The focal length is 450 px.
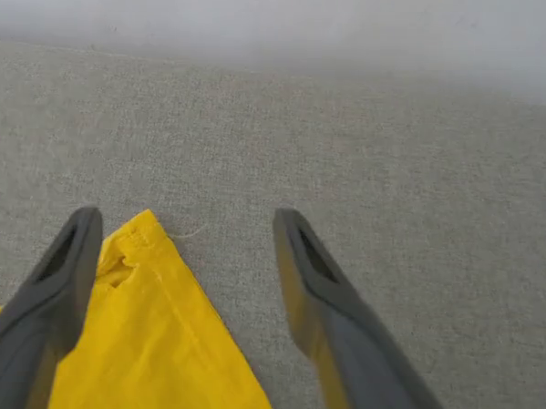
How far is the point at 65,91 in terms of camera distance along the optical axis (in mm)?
288

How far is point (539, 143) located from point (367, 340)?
12.95 inches

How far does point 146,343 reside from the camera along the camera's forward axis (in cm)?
21.0

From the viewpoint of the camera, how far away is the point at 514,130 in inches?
13.96

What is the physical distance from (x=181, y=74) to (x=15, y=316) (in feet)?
0.907

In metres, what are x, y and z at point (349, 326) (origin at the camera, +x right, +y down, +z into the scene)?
(0.012, 0.020, 0.082)

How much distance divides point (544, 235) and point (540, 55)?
0.209 meters

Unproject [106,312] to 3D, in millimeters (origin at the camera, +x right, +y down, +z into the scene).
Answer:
(-80, 53, 211)

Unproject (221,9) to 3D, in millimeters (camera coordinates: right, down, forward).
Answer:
(-45, -174, 386)

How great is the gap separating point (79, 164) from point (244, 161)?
0.336 ft

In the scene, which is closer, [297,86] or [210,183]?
[210,183]

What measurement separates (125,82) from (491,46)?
1.061ft

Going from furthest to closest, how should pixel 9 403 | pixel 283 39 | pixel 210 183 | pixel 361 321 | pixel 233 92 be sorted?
1. pixel 283 39
2. pixel 233 92
3. pixel 210 183
4. pixel 361 321
5. pixel 9 403

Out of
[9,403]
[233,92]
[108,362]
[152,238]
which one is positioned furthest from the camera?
[233,92]

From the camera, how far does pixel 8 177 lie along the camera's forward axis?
9.55 inches

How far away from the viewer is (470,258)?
284 millimetres

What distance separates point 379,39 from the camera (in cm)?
41.6

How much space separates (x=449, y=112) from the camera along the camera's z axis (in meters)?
0.350

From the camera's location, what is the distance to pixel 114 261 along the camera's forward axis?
22.2cm

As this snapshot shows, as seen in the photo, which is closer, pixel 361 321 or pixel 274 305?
pixel 361 321

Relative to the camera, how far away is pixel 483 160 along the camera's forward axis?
0.328m

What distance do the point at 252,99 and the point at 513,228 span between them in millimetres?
181
